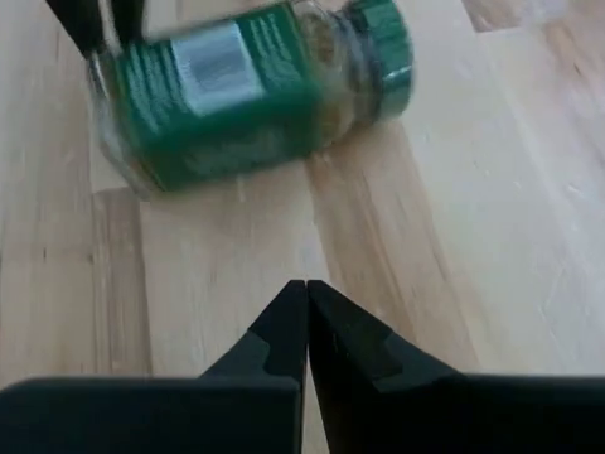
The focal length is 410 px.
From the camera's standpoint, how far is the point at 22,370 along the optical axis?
0.137 meters

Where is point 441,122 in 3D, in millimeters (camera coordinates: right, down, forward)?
(58, -44, 176)

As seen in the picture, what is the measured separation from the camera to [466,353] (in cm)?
14.5

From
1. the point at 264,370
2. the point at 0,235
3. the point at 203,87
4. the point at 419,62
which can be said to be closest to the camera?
the point at 264,370

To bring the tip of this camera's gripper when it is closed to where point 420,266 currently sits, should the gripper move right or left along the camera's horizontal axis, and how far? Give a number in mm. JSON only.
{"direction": "right", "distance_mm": 41}

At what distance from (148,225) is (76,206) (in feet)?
0.103

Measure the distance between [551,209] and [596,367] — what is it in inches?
2.29

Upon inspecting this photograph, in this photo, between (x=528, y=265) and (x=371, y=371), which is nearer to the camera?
(x=371, y=371)

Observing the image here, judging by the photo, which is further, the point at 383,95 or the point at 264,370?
the point at 383,95

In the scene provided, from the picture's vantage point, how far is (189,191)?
16.1cm

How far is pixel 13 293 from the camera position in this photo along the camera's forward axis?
145 millimetres

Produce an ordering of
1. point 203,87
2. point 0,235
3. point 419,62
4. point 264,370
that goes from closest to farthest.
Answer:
point 264,370 → point 203,87 → point 0,235 → point 419,62

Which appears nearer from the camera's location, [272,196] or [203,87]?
[203,87]

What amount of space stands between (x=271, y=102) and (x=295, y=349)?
3.41 inches

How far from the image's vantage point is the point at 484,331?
14.8cm

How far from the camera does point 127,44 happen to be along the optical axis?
136 millimetres

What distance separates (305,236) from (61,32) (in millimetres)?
154

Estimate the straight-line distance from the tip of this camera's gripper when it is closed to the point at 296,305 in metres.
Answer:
0.023

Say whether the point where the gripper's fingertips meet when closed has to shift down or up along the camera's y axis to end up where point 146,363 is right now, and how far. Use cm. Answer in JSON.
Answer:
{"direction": "down", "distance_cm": 2.8}

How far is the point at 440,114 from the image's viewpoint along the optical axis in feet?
0.581

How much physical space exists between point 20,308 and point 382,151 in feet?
0.501

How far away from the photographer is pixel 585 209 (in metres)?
0.165

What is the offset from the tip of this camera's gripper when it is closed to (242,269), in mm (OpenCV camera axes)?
(-25, -4, 42)

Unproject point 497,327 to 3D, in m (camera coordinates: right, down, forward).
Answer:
(0.069, 0.036, 0.149)

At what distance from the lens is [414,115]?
0.579 feet

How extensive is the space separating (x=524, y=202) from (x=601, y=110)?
58mm

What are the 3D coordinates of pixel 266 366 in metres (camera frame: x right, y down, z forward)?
(-0.006, 0.021, 0.062)
